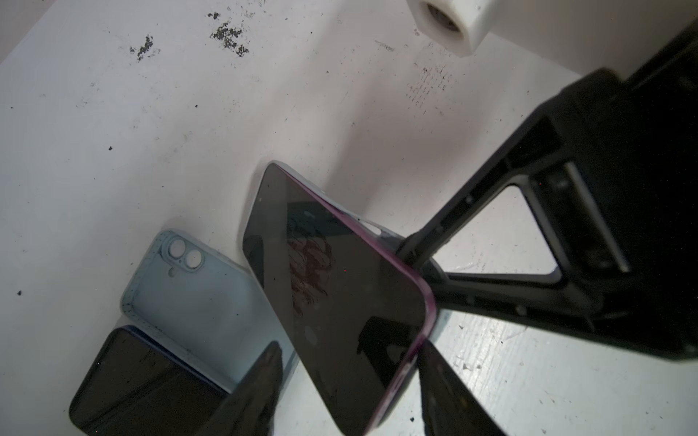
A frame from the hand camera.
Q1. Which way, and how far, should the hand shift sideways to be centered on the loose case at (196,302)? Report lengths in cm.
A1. 12.2 cm left, roughly.

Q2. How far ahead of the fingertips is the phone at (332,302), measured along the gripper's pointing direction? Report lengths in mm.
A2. 23 mm.

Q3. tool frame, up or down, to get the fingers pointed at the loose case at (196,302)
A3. Move the gripper down.

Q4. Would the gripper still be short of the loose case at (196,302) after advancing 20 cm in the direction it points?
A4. No.

